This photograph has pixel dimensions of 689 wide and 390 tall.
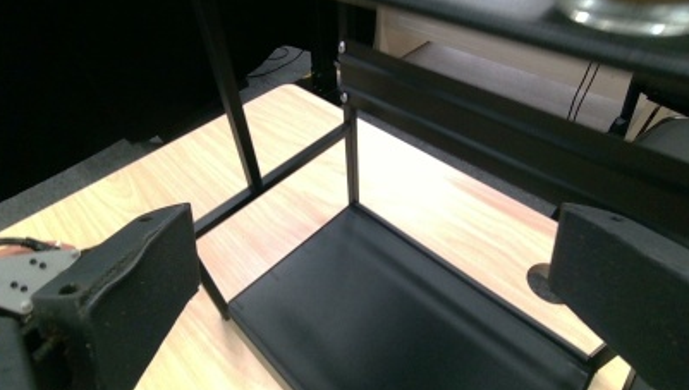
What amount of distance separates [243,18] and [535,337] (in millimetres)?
1596

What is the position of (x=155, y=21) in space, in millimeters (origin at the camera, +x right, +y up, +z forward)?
(-594, 546, 1153)

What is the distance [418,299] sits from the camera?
0.362 m

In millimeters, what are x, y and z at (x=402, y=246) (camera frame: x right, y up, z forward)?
(63, -56, 406)

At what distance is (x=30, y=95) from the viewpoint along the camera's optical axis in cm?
106.2

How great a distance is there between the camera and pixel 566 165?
18.5cm

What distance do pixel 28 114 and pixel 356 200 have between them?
117.9 cm

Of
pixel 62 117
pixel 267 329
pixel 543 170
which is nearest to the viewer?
pixel 543 170

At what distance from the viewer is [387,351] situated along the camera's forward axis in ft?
1.077

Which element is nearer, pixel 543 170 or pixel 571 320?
pixel 543 170

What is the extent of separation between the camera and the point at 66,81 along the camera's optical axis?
1.097 meters

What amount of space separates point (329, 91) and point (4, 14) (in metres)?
1.135

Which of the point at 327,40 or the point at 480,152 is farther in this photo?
the point at 327,40

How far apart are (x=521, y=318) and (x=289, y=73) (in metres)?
1.718

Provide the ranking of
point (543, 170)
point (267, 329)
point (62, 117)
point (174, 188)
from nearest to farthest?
1. point (543, 170)
2. point (267, 329)
3. point (174, 188)
4. point (62, 117)

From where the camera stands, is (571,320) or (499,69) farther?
(499,69)

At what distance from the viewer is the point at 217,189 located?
0.485 m

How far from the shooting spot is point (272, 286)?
1.230 feet

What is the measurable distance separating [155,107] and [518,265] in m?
1.295

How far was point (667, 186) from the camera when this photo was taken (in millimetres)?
160

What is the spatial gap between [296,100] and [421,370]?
1.526 ft

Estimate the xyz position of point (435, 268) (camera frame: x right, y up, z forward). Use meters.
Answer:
(0.093, -0.076, 0.385)

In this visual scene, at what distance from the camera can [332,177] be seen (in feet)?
1.619
